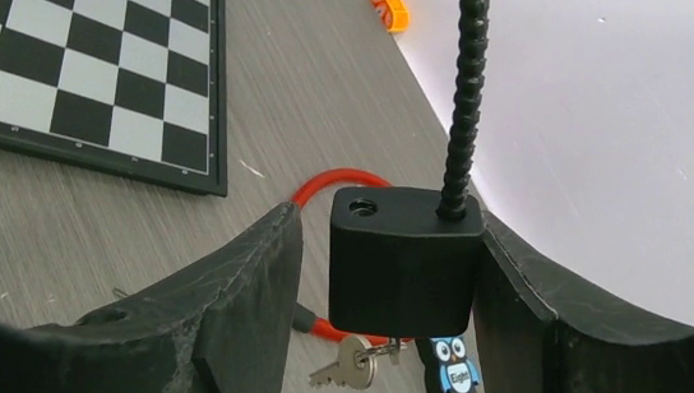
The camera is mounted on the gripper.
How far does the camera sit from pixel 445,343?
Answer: 503 millimeters.
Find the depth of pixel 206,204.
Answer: 429 millimeters.
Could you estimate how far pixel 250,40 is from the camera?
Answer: 547 millimeters.
